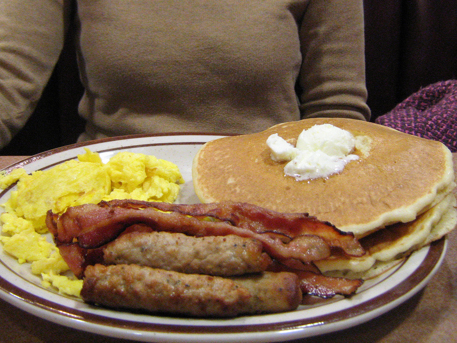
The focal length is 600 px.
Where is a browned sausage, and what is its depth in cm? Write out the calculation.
Pixel: (188, 291)
Edges: (83, 286), (300, 297)
Size in pixels = √((300 - 83)² + (297 - 286)²) = 217 px
Real size ≈ 9.9 cm
Distance = focal length · real size / size in pixels = 600 · 9.9 / 217 = 27.4 cm
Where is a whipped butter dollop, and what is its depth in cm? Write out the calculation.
Pixel: (314, 151)
Edges: (271, 157), (354, 147)
Size in pixels = √((354 - 271)² + (157 - 147)²) = 84 px
Real size ≈ 5.2 cm
Distance = focal length · real size / size in pixels = 600 · 5.2 / 84 = 37.1 cm
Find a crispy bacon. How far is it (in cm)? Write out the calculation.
Pixel: (195, 222)
Edges: (46, 222), (354, 237)
Size in pixels = √((354 - 46)² + (237 - 222)²) = 308 px
Real size ≈ 15.5 cm
Distance = focal length · real size / size in pixels = 600 · 15.5 / 308 = 30.2 cm
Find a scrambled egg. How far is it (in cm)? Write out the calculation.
Pixel: (70, 194)
Edges: (0, 241), (164, 159)
Size in pixels = √((164 - 0)² + (241 - 159)²) = 183 px
Real size ≈ 11.5 cm
Distance = focal length · real size / size in pixels = 600 · 11.5 / 183 = 37.7 cm
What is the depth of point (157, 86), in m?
0.499
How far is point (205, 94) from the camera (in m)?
0.506
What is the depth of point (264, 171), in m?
0.366
